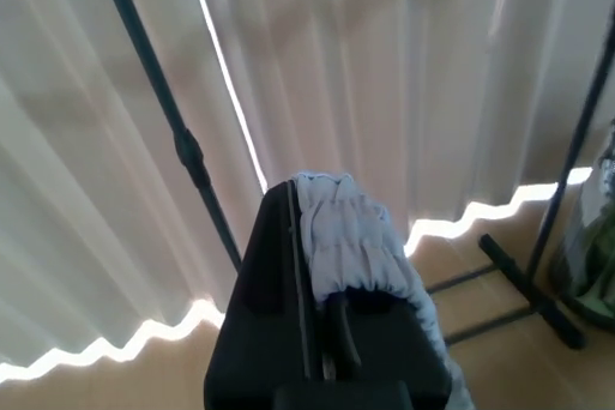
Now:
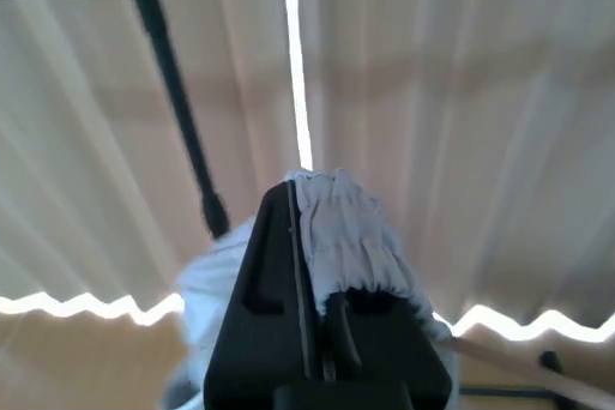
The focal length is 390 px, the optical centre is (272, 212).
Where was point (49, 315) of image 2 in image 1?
[20, 382]
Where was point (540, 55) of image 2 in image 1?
out of view
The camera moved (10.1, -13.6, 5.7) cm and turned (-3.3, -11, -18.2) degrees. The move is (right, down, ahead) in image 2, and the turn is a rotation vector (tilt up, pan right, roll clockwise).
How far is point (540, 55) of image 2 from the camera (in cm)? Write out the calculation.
Match in image 1: out of view, so can't triangulate
Depth by eye ≈ 50.5 cm
